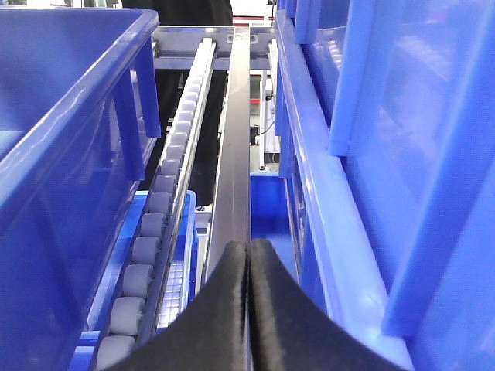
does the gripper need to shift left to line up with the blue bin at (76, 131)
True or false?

True.

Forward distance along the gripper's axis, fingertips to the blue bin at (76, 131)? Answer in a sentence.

In the gripper's forward direction, the gap from the tips to the blue bin at (76, 131) measures 12.9 centimetres.

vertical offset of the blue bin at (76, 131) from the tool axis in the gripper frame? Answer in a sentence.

According to the wrist camera, the blue bin at (76, 131) sits relative to the claw's center line at 1.0 centimetres up.

